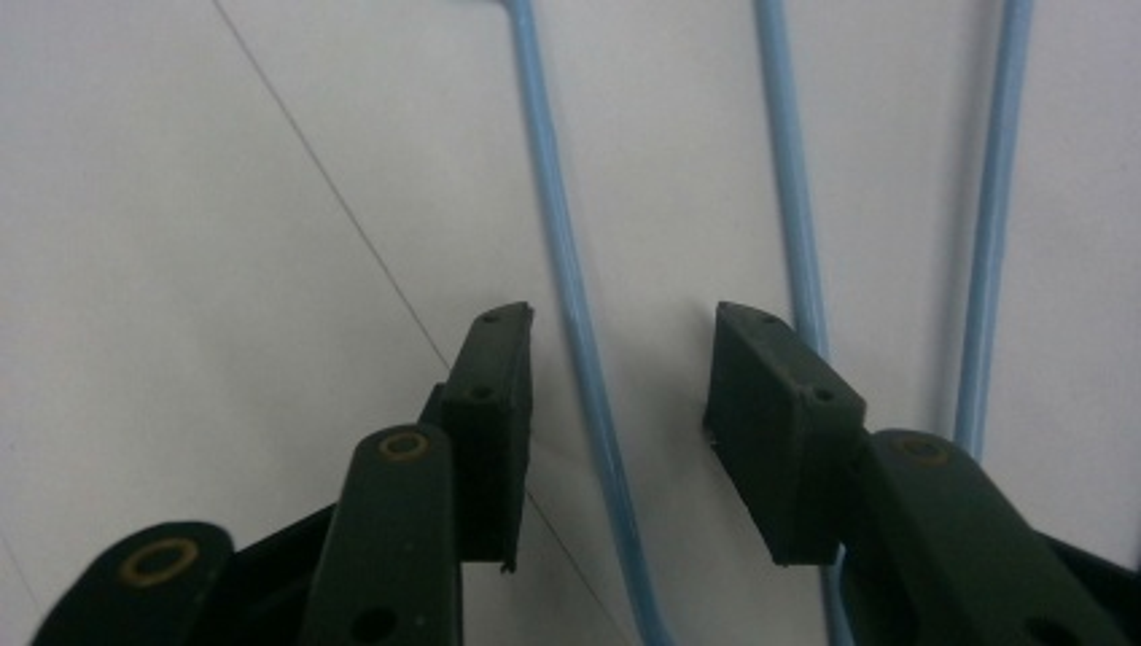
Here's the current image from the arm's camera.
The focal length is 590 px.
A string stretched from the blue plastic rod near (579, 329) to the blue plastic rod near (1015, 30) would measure 105 millimetres.
